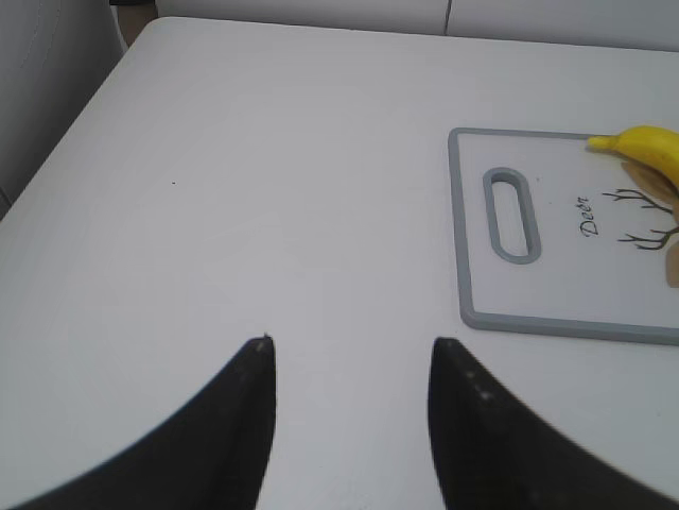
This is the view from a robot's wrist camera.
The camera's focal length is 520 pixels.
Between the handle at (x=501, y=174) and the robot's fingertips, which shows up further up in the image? the handle at (x=501, y=174)
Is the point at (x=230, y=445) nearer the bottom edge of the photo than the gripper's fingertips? yes
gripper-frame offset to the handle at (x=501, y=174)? 14.3 cm to the right, 4.1 cm down and 37.6 cm forward
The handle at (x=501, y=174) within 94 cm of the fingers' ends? yes
